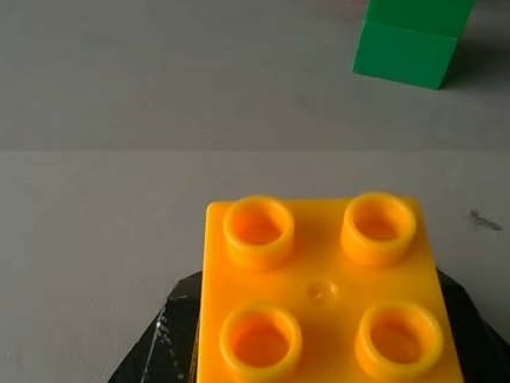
In reality, the green cube @ <393, 53> is 1.9 cm wide.
The object referred to as the green cube @ <393, 53> is roughly 3.2 cm long.
From where the picture was taken, the green cube @ <393, 53> is about 16.5 cm away.
